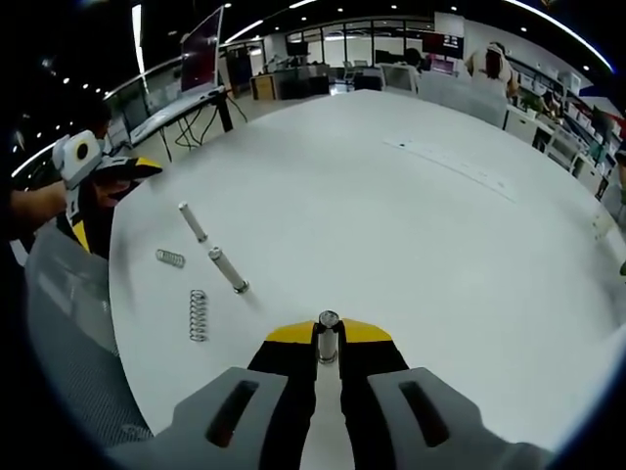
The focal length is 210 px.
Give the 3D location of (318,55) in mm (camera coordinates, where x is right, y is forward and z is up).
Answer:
(-106, 4285, 4939)

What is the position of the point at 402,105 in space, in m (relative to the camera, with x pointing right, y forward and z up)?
(0.302, 0.636, 0.473)

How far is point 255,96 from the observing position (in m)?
4.348

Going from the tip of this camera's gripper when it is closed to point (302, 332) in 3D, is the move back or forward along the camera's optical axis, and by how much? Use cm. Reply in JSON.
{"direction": "back", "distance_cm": 3.3}

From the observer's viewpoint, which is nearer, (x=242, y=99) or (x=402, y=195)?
(x=402, y=195)

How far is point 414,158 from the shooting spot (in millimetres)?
340

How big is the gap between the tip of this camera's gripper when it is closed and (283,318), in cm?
5.8

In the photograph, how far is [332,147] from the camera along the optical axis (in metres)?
0.383

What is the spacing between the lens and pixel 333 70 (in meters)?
4.313

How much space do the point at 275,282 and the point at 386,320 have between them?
10.9cm

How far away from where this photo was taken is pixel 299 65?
3.909m

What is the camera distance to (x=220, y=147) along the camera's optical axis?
0.465 m

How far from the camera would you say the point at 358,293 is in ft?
0.585

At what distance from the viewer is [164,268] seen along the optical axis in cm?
21.0

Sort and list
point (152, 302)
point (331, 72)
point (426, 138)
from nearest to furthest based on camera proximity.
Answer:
point (152, 302) < point (426, 138) < point (331, 72)

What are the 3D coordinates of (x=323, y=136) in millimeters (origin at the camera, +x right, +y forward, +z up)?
(3, 427, 209)

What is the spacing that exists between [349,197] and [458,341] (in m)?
0.213

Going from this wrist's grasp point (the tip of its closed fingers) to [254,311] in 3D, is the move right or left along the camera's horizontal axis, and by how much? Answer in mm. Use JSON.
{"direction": "left", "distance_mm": 65}

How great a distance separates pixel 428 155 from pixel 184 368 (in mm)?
487

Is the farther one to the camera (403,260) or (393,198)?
(393,198)

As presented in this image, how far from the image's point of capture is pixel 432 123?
0.491m

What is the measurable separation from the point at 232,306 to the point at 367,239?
0.155 m

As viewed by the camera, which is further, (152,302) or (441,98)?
(441,98)

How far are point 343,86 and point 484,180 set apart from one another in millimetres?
5417

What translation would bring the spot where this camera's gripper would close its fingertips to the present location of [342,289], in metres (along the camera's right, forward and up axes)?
(0.015, 0.057, 0.009)

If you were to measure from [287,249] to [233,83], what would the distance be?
6.265m

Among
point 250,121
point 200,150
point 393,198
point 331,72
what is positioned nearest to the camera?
point 393,198
